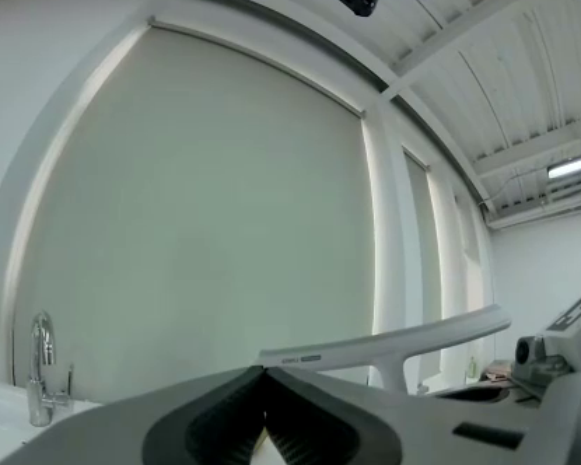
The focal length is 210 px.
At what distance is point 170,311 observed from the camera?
0.58 metres

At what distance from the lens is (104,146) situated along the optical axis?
609 mm

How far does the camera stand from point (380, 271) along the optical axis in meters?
1.20

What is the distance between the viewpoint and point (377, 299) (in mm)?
1143

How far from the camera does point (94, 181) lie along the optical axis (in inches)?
22.08

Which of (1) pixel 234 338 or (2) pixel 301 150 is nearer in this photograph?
(1) pixel 234 338

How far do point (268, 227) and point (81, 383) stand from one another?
0.88 meters

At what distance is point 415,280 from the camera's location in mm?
1118

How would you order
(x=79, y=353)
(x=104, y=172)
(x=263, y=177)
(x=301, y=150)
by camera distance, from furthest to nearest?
1. (x=301, y=150)
2. (x=263, y=177)
3. (x=104, y=172)
4. (x=79, y=353)

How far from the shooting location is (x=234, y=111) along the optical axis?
1001mm

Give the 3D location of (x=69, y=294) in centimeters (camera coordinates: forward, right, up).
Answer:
(41.9, -66.3, -16.2)

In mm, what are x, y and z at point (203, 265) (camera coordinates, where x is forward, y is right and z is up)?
(696, -305, -111)

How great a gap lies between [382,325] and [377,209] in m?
0.72

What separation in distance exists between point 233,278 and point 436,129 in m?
2.34

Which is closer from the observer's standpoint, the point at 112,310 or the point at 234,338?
the point at 112,310

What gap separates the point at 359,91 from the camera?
154.0 centimetres

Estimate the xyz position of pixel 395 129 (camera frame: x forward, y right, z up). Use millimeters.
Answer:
(1627, 859, 855)

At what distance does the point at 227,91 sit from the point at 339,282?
1150 mm

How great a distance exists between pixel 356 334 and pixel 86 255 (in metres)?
1.20

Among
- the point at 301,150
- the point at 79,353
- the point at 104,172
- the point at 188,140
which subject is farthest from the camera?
the point at 301,150

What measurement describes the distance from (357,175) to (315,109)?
528 millimetres

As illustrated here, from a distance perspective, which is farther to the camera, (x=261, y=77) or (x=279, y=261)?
(x=261, y=77)

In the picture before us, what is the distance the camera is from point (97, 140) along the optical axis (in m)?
0.60
